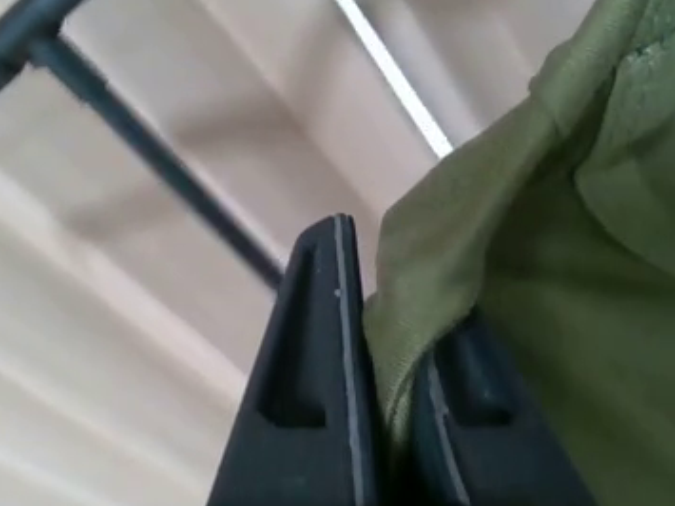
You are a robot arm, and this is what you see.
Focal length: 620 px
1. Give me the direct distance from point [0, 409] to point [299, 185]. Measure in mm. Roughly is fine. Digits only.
540
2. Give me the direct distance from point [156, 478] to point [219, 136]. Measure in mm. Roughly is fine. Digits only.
617
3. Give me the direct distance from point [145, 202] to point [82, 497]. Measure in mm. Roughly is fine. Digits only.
583
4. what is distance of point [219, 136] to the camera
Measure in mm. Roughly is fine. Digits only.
645
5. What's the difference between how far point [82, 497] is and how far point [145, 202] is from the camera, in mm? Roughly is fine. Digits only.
302
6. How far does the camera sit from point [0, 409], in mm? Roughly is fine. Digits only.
852
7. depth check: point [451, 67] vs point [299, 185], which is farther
point [299, 185]
